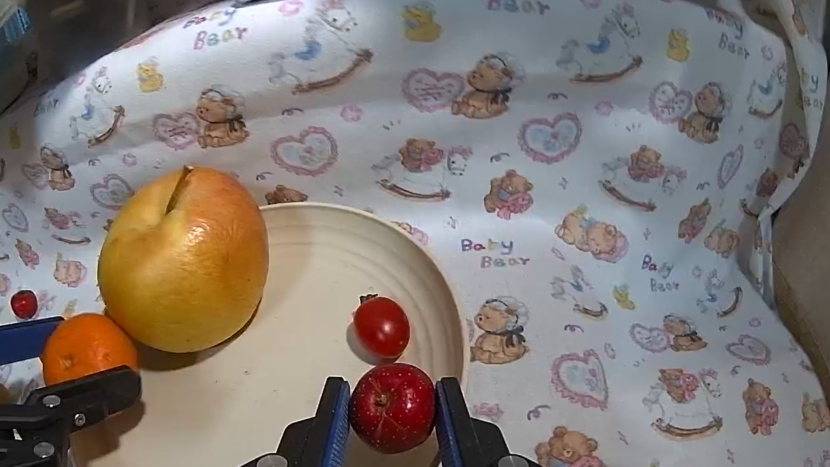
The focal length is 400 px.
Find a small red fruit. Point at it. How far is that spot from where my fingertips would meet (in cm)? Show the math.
Where the fingertips would meet: pixel (395, 395), depth: about 12.9 cm
Small red fruit: pixel (393, 397), depth: about 10.8 cm
Ahead = object depth - fingertip depth = 10.8 - 12.9 = -2.1 cm
Right of the fingertips: about -0.1 cm
Down from the fingertips: about -0.6 cm
Total distance = sqrt(ahead^2 + right^2 + down^2) = sqrt((-2.1)^2 + (-0.1)^2 + (-0.6)^2) = 2.2 cm
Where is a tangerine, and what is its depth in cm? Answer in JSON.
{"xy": [86, 344], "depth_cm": 13.1}
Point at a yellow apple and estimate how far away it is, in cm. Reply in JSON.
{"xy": [183, 259], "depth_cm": 13.9}
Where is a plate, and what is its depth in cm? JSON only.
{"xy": [216, 409], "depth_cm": 16.5}
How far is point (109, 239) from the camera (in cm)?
14.6
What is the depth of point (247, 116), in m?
0.18
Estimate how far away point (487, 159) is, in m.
0.21
